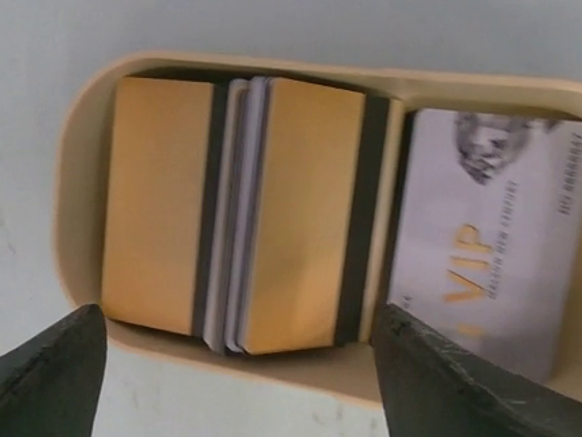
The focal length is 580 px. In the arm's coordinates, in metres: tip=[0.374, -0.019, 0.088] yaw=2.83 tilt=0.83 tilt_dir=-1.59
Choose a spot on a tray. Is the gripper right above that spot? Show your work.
Tray: at (77, 191)
Going straight down, the gripper lands at: (275, 292)
Gap right in the picture ≈ -0.073 m
Gap up in the picture ≈ 0.032 m
Picture right, in the arm's axes = (cos(yaw), sin(yaw)) = (cos(2.83), sin(2.83)) = (-0.952, 0.307)
Picture up, in the arm's axes = (-sin(yaw), cos(yaw)) = (-0.307, -0.952)
Move = gap right · picture right + gap up · picture up = -0.073 · (-0.952, 0.307) + 0.032 · (-0.307, -0.952) = (0.060, -0.053) m
Goal = tip + move = (0.374, -0.019) + (0.060, -0.053) = (0.434, -0.072) m
Length of the move = √(0.060² + (-0.053)²) = 0.080 m
Lined up (within 0.02 m)? 0.080 ≥ 0.02, so no
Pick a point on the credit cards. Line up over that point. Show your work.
Credit cards: at (243, 207)
Going straight down, the gripper lands at: (275, 292)
Gap right in the picture ≈ -0.010 m
Gap up in the picture ≈ 0.026 m
Picture right, in the arm's axes = (cos(yaw), sin(yaw)) = (cos(2.83), sin(2.83)) = (-0.952, 0.307)
Picture up, in the arm's axes = (-sin(yaw), cos(yaw)) = (-0.307, -0.952)
Move = gap right · picture right + gap up · picture up = -0.010 · (-0.952, 0.307) + 0.026 · (-0.307, -0.952) = (0.002, -0.028) m
Goal = tip + move = (0.374, -0.019) + (0.002, -0.028) = (0.376, -0.047) m
Length of the move = √(0.002² + (-0.028)²) = 0.028 m
Lined up already (within 0.02 m)? 0.028 ≥ 0.02, so no
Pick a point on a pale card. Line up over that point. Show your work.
Pale card: at (491, 240)
Going straight down, the gripper lands at: (275, 292)
Gap right in the picture ≈ 0.065 m
Gap up in the picture ≈ 0.016 m
Picture right, in the arm's axes = (cos(yaw), sin(yaw)) = (cos(2.83), sin(2.83)) = (-0.952, 0.307)
Picture up, in the arm's axes = (-sin(yaw), cos(yaw)) = (-0.307, -0.952)
Move = gap right · picture right + gap up · picture up = 0.065 · (-0.952, 0.307) + 0.016 · (-0.307, -0.952) = (-0.067, 0.005) m
Goal = tip + move = (0.374, -0.019) + (-0.067, 0.005) = (0.307, -0.014) m
Length of the move = √((-0.067)² + 0.005²) = 0.067 m
Lined up already (within 0.02 m)? 0.067 ≥ 0.02, so no
